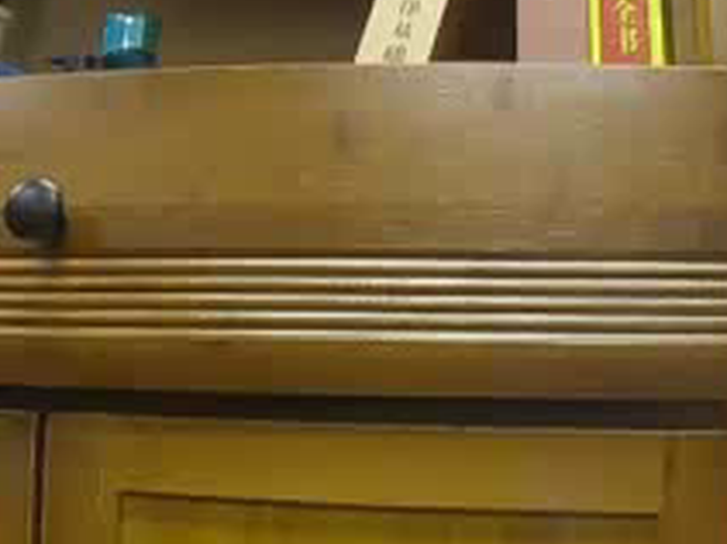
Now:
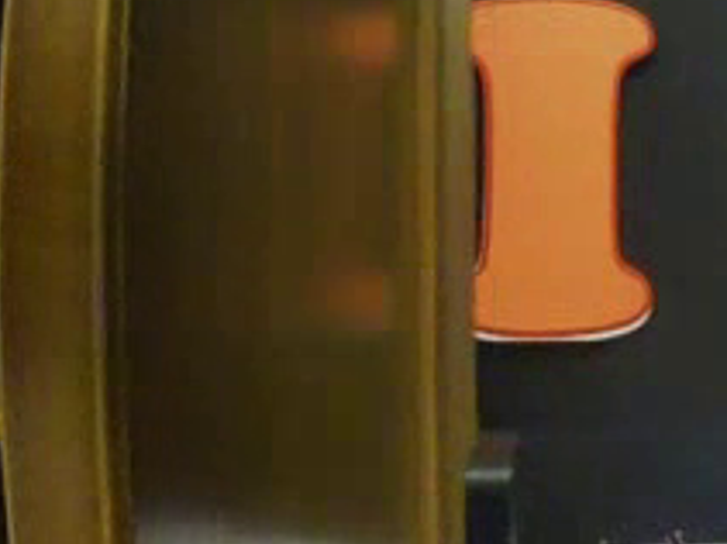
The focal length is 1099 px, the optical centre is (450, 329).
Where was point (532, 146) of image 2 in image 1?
hidden
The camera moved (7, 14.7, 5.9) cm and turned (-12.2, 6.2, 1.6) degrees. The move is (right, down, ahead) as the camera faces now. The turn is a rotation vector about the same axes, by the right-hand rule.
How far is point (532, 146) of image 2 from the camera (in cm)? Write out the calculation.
In image 1: hidden, so can't triangulate
Depth by eye ≈ 93.0 cm
